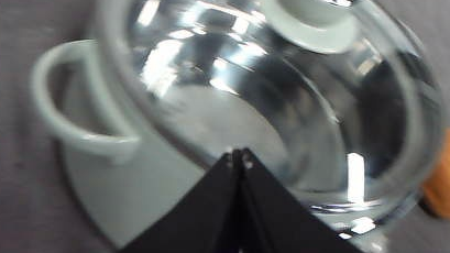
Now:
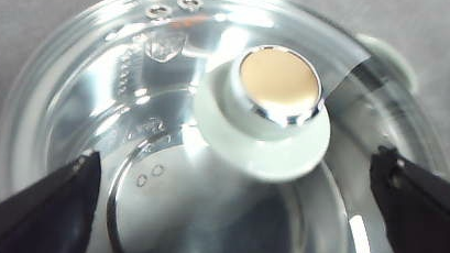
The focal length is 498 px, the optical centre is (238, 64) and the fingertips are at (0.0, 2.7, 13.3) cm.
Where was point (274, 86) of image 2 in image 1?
out of view
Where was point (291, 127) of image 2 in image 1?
[332, 4]
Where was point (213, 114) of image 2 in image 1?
[271, 2]
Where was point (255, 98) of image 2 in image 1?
out of view
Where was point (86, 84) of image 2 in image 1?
out of view
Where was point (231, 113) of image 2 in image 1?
[286, 0]
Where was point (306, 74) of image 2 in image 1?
out of view
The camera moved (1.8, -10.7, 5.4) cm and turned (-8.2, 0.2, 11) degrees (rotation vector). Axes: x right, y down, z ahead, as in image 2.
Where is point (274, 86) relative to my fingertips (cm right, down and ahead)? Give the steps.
Same point in image 1: out of view, so can't triangulate
Depth ≈ 22.7 cm
Right of the camera = (x - centre x) * depth / focal length = (274 - 238) * 22.7 / 498 = 1.6 cm
Down from the camera = (y - centre y) * depth / focal length = (86 - 64) * 22.7 / 498 = 1.0 cm
Offset = (right, down, depth) - fingertips = (1.6, 1.0, 22.7) - (0.0, 2.7, 13.3) = (1.6, -1.7, 9.4) cm
Is that point where the fingertips would close? no
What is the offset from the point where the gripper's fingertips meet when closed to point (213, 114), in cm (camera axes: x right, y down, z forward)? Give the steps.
Same point in image 1: (271, 2)
Lens distortion: small
Without the rotation = (271, 2) rotated by (8.2, -0.2, -11) degrees = (250, -77)
Parallax in y = -77 - 114 = -191 px
Pixels from centre = -77 - 64 = -141 px
Depth = (focal length * move down - pixels from centre * move ahead) / parallax = (498 * (-10.7) - (-141) * 5.4) / (-191) = (-5328.6 - (-761.4)) / (-191) = -4567.2 / (-191) = 23.9 cm
Right of the camera = (x - centre x) * depth / focal length = (213 - 238) * 23.9 / 498 = -1.2 cm
Down from the camera = (y - centre y) * depth / focal length = (114 - 64) * 23.9 / 498 = 2.4 cm
Offset = (right, down, depth) - fingertips = (-1.2, 2.4, 23.9) - (0.0, 2.7, 13.3) = (-1.2, -0.3, 10.6) cm
Is that point where the fingertips would close? no
